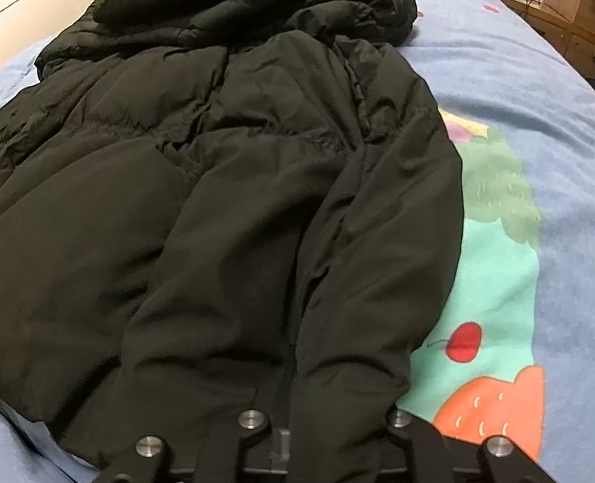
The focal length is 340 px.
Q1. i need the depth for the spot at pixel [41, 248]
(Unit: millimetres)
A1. Depth: 123 millimetres.

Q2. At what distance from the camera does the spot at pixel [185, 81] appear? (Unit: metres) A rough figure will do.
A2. That's 0.20 metres.

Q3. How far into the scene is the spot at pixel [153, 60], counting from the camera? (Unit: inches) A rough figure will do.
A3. Looks like 8 inches.

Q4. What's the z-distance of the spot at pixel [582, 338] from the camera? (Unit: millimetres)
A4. Approximately 129 millimetres.

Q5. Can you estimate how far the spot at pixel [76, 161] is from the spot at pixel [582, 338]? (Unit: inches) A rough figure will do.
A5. About 12 inches.

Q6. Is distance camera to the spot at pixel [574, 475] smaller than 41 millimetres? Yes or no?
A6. no

